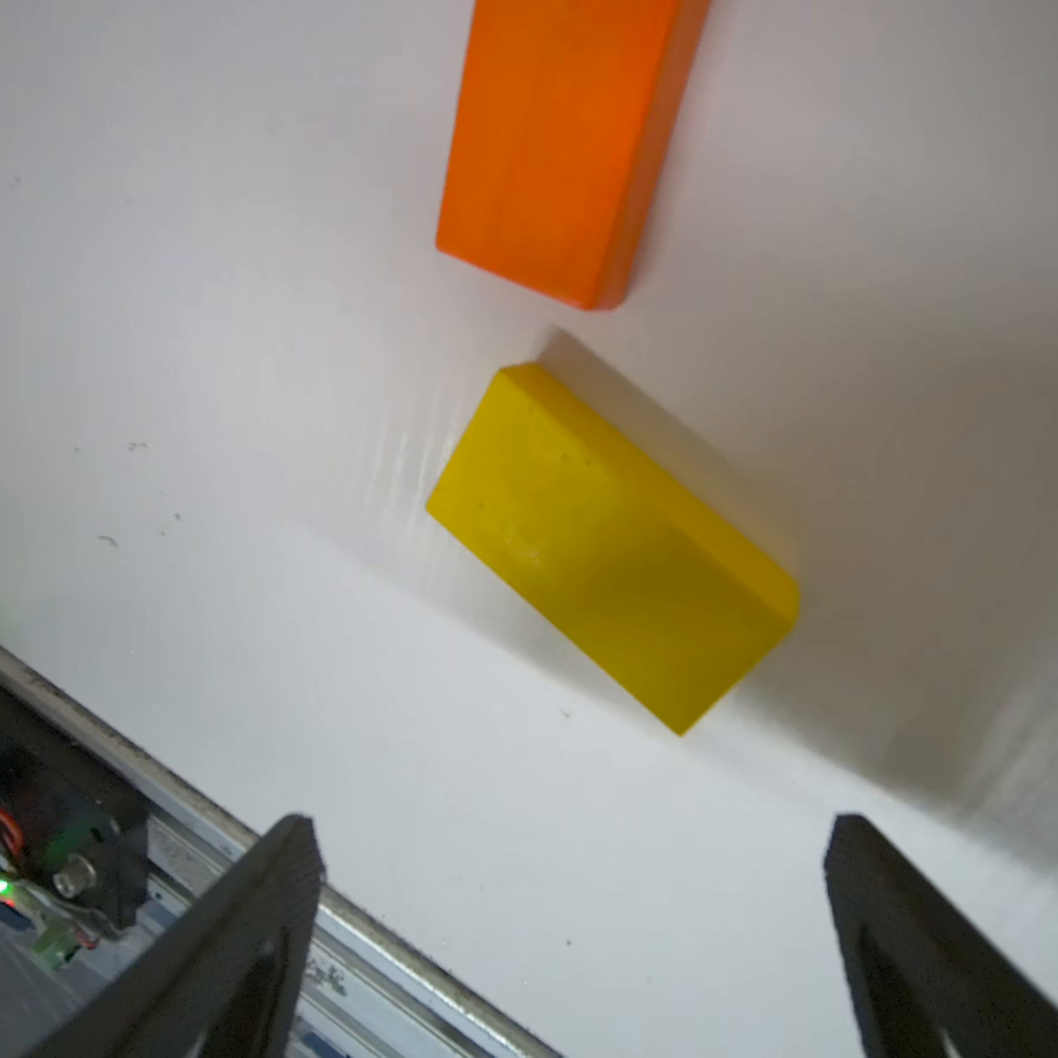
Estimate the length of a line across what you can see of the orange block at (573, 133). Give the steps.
Real size ≈ 3.1 cm
Edge pixels: (458, 100), (663, 160)
Size in the image = √((663 − 458)² + (160 − 100)²) = 214 px
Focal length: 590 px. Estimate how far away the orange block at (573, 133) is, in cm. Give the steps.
Depth = focal length × real size ÷ size in the image = 590 × 3.1 ÷ 214 = 8.5 cm
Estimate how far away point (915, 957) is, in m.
0.075
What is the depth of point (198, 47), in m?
0.109
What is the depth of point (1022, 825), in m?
0.100
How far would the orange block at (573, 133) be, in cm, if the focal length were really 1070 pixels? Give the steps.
Depth = focal length × real size ÷ size in the image = 1070 × 3.1 ÷ 214 = 15.5 cm
